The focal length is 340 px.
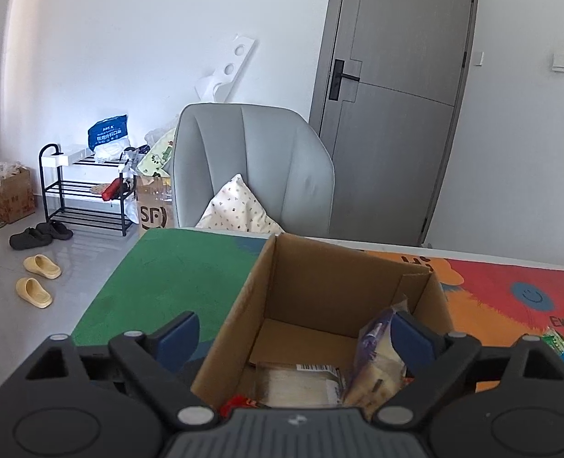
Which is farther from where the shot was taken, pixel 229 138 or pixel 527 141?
pixel 527 141

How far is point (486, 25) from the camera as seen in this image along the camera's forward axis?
1383 mm

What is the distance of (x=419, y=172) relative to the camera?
193.3 cm

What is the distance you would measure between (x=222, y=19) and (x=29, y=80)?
1.375 metres

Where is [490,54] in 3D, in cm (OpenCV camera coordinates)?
(109.4, -93.7, 137.9)

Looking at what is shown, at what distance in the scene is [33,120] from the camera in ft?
5.800

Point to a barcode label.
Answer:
(320, 368)

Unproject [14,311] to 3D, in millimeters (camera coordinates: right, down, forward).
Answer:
(-1205, 360, 1146)

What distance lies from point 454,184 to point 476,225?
1.163ft

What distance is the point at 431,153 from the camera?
187.7cm

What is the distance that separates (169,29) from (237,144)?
1242mm

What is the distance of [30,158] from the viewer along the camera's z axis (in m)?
1.877

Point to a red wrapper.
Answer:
[236,402]

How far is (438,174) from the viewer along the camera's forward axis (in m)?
1.930

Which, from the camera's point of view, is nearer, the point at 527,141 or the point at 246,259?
the point at 246,259

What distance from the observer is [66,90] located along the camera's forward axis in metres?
1.698

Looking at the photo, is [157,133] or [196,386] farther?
[157,133]

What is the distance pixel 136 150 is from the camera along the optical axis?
5.348 ft

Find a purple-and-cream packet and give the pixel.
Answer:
(376,359)

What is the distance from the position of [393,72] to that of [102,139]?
167.2cm
